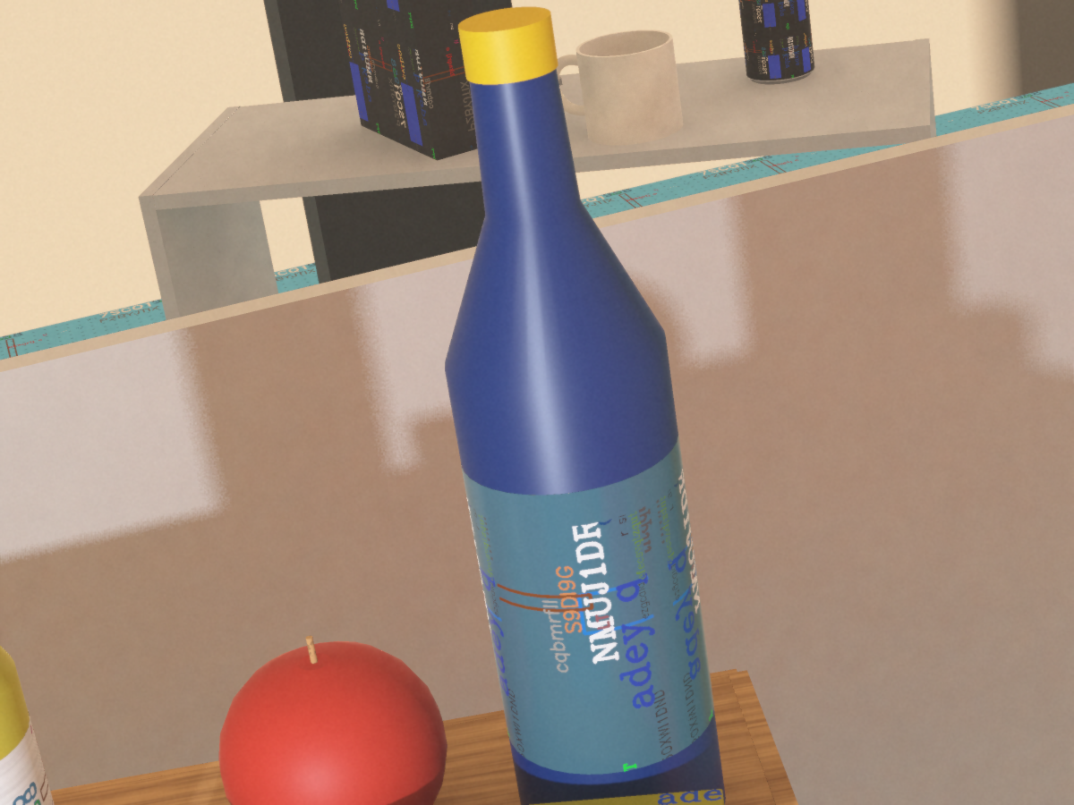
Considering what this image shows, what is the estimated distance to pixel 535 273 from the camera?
699mm

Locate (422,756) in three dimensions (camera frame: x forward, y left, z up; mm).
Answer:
(775, 41, -127)

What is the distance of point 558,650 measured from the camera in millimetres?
739

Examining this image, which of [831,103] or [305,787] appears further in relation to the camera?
[831,103]

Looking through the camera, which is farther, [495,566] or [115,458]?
[115,458]

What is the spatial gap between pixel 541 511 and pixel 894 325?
69.0 centimetres

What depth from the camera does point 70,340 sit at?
5.18 meters

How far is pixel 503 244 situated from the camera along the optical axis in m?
0.70

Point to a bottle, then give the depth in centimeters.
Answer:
[572,461], 70.9 centimeters

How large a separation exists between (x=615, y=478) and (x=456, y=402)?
60mm

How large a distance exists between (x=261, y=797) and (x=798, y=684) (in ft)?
2.38

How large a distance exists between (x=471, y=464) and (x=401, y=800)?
13.0cm

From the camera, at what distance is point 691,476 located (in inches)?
53.47

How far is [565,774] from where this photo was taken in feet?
2.50

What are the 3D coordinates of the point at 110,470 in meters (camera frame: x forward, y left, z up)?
(1.242, 0.245, -0.039)

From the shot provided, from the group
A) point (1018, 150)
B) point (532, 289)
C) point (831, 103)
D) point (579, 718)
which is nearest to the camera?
point (532, 289)

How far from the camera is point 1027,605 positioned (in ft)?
4.83

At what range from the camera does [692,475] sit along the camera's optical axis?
1.36m
